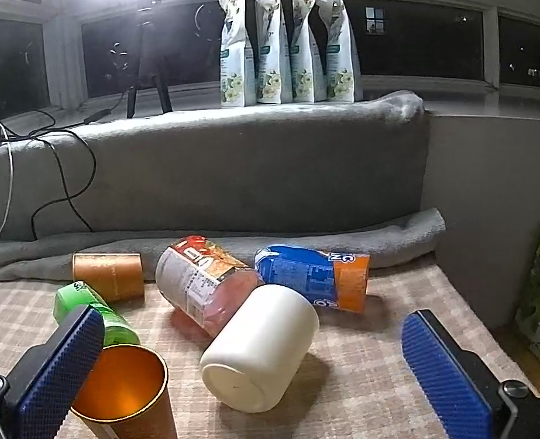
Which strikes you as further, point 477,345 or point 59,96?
point 59,96

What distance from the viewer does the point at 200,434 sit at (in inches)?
9.85

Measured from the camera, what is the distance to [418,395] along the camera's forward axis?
0.268 m

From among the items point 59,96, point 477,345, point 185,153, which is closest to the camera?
point 477,345

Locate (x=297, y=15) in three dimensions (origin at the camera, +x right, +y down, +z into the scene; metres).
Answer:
(0.052, -0.357, 0.560)

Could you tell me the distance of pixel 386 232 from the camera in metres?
0.456

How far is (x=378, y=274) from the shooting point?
1.455ft

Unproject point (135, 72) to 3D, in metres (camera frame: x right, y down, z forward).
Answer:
(-0.199, -0.219, 0.479)

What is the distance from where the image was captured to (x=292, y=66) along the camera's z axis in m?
0.594

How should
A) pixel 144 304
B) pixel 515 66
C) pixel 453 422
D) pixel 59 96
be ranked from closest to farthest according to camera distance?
pixel 453 422, pixel 144 304, pixel 59 96, pixel 515 66

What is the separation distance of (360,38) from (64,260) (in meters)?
1.151

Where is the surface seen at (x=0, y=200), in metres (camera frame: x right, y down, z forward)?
(-0.426, -0.027, 0.456)

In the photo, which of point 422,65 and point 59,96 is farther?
point 422,65

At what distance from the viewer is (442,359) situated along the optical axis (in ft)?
0.269

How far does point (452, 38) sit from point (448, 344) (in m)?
1.431

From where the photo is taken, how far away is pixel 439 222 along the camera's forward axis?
44.0 centimetres

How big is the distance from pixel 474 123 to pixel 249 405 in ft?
1.535

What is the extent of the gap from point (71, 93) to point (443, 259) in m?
1.226

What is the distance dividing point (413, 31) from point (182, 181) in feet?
3.675

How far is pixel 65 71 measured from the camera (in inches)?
40.55

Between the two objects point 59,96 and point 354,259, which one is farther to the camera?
point 59,96

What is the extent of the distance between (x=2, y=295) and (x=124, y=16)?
3.407 ft

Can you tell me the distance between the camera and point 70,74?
1050 millimetres
